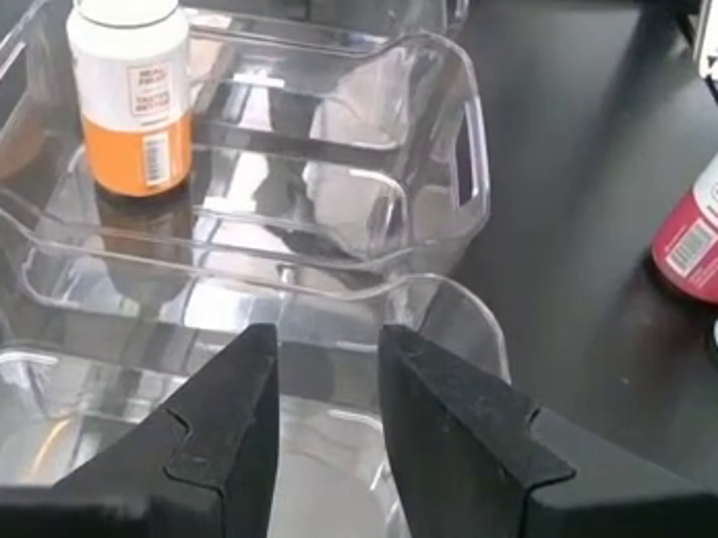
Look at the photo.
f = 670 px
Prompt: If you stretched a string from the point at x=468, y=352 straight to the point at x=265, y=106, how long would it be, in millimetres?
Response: 294 millimetres.

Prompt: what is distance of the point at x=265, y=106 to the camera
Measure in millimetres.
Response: 501 millimetres.

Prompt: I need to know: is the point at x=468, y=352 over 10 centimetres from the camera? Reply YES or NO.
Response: YES.

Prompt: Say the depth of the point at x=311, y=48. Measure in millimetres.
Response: 541 millimetres.

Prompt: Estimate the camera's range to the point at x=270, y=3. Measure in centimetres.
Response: 59.5 centimetres.

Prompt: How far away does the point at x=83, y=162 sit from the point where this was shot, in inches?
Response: 16.9 inches.

